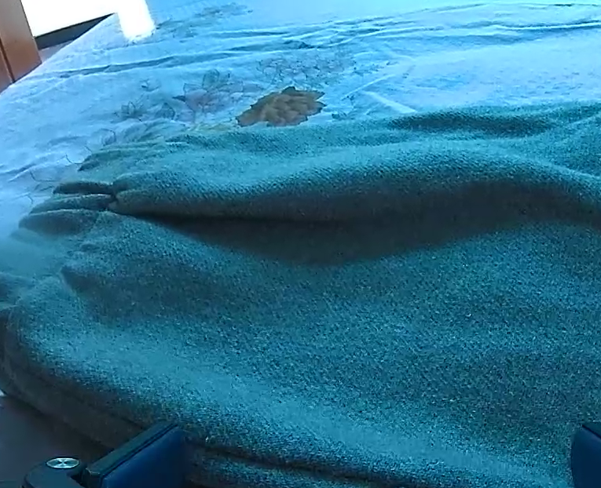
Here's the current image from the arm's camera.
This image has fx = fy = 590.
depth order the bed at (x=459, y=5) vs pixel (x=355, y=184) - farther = The bed at (x=459, y=5)
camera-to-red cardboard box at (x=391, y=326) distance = Not in this picture
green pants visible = YES
